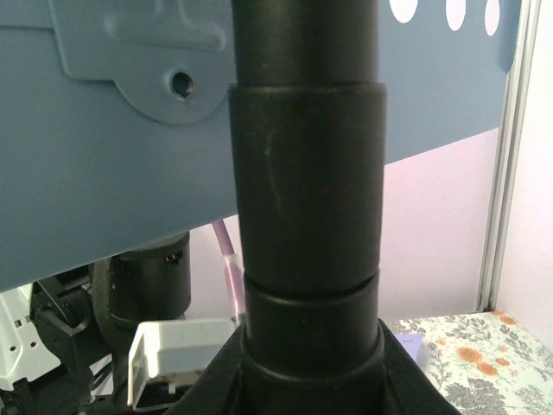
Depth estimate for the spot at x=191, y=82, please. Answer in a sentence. Relative to the camera, the spot at x=191, y=82 sits at a depth of 0.083 metres.
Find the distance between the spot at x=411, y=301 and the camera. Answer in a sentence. The camera's distance to the spot at x=411, y=301 comes out to 0.809 metres.
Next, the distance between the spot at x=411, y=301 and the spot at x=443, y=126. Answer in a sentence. The distance from the spot at x=411, y=301 to the spot at x=443, y=126 is 0.740 metres.
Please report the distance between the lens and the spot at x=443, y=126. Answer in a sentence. The depth of the spot at x=443, y=126 is 0.152 metres.
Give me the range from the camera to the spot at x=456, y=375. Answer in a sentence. The camera's distance to the spot at x=456, y=375 comes out to 0.593 metres.
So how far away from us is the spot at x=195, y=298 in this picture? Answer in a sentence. Seen from the camera, the spot at x=195, y=298 lies at a depth of 0.786 metres.
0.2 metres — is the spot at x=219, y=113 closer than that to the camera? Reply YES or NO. YES
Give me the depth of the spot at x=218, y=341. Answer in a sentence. The camera's distance to the spot at x=218, y=341 comes out to 0.171 metres.
